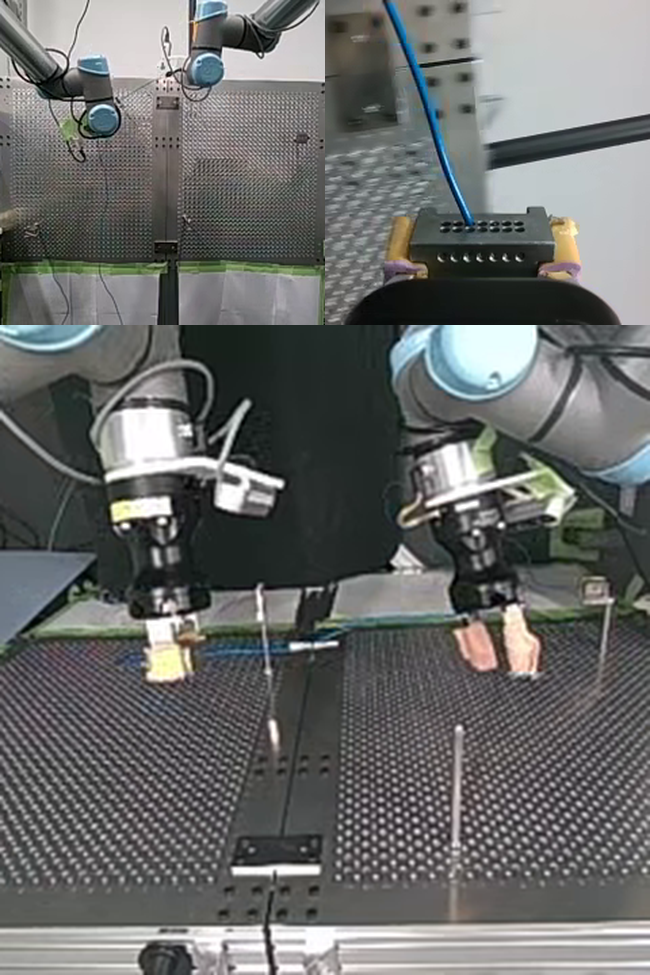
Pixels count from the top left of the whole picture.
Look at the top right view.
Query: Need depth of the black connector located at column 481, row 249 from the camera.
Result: 0.111 m.
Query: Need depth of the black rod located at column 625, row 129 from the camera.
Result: 0.476 m.
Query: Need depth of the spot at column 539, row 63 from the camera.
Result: 0.440 m.
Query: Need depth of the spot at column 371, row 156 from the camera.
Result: 0.384 m.
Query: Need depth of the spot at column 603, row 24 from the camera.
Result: 0.445 m.
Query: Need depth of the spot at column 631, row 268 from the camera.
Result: 0.537 m.
